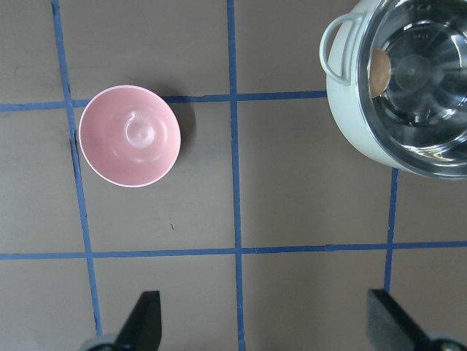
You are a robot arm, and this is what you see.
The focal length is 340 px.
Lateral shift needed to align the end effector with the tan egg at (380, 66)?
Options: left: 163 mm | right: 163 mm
right: 163 mm

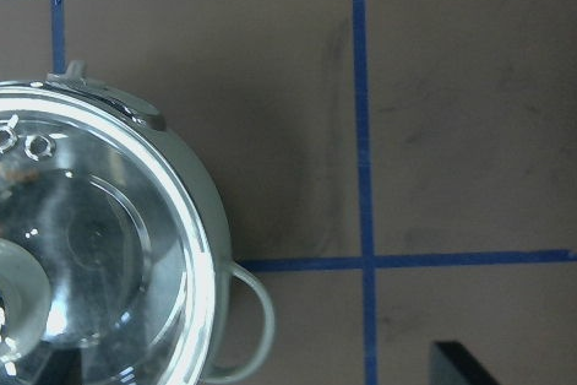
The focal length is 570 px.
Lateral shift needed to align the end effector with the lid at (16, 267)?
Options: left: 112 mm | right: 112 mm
left: 112 mm

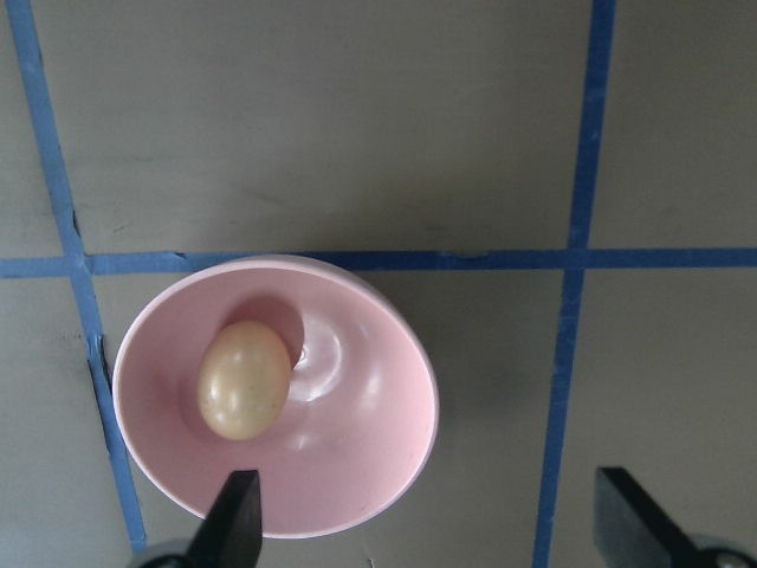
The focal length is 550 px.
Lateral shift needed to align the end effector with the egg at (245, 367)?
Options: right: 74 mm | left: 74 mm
left: 74 mm

